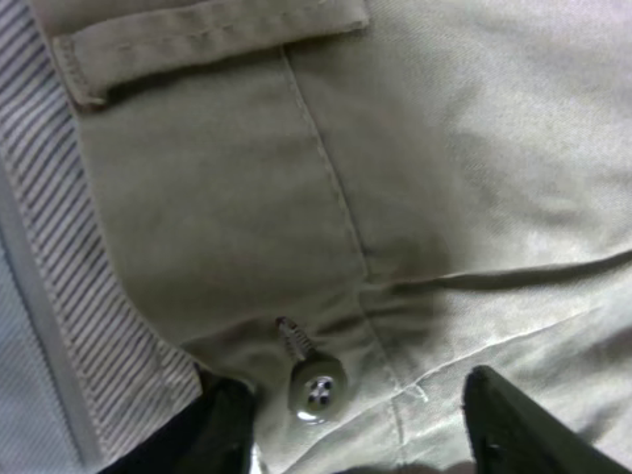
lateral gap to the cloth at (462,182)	2.7 centimeters right
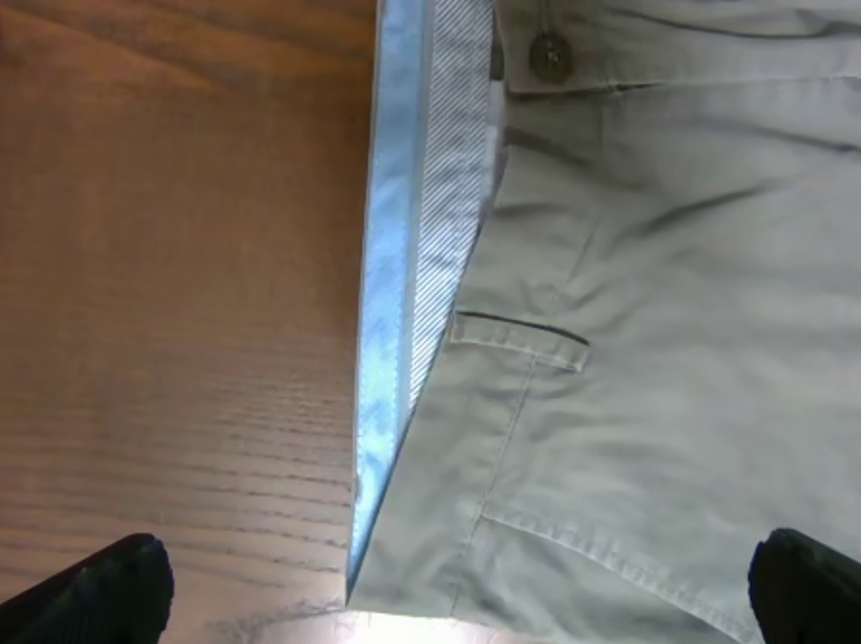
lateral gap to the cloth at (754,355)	10.5 centimeters right
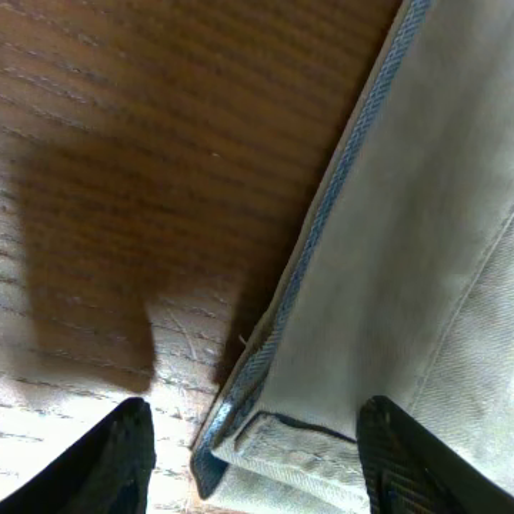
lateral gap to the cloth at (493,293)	5.1 centimeters right
